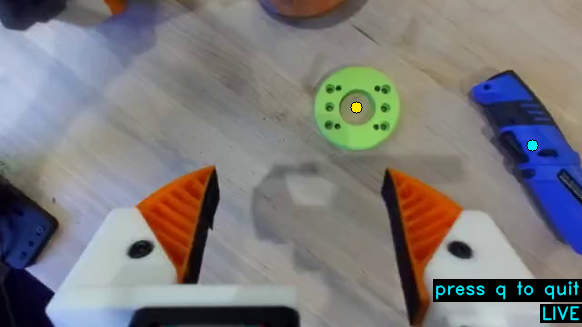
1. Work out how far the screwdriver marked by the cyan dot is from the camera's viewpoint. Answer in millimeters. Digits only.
319
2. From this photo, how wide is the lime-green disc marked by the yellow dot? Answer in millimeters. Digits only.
88
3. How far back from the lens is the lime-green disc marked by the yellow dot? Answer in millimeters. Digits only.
363
